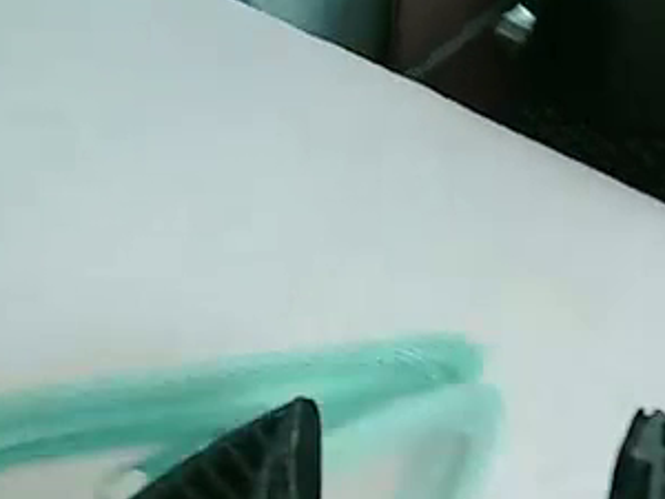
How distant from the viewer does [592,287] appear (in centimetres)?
46.6

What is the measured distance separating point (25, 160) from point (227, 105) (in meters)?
0.11

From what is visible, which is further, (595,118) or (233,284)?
(595,118)

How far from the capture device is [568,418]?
0.41 m

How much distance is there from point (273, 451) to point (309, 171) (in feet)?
1.29

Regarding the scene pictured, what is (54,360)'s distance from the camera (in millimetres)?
421

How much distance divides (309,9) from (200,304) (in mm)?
876

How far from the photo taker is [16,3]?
0.60m

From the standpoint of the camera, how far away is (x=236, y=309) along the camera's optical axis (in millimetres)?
446

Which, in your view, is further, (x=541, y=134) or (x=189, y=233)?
(x=541, y=134)

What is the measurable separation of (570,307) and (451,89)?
2.881ft

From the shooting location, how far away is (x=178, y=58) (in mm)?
569

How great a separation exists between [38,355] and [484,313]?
0.19 m

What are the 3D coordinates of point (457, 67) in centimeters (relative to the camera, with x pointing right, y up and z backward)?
(16.8, 24.4, -134.0)

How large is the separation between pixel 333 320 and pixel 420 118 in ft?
0.50

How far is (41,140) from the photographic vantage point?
0.52 metres

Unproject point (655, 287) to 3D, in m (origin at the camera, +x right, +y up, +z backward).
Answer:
(0.153, -0.018, -0.468)

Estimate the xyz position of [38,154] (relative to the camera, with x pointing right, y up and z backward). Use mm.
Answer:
(-146, 47, -509)

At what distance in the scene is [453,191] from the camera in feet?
1.66

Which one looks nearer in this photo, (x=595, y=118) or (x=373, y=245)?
(x=373, y=245)

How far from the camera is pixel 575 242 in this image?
48.5 cm
